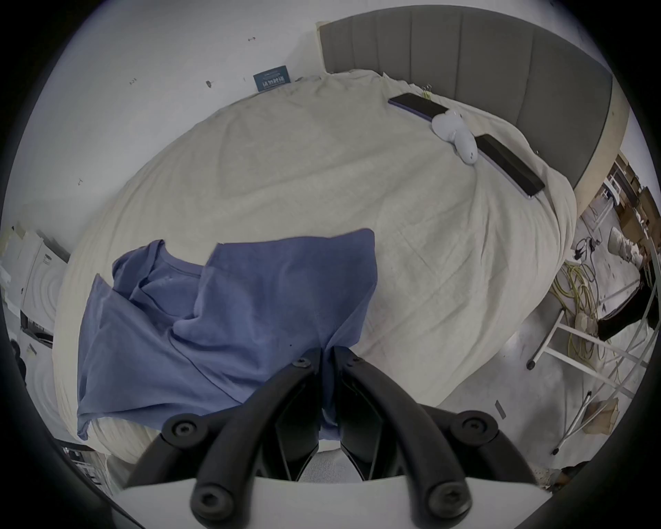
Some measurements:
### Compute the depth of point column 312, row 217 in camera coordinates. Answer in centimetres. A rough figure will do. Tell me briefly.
It's about 21 centimeters away.

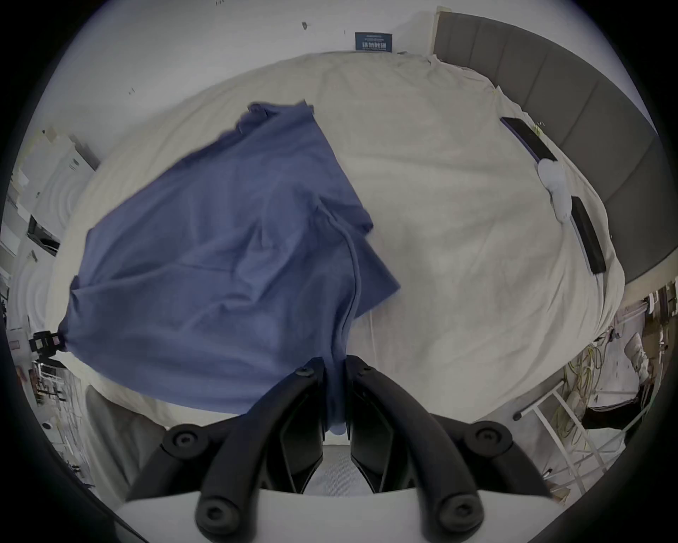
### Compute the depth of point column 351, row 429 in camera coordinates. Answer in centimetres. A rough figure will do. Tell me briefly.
It's about 8 centimeters away.

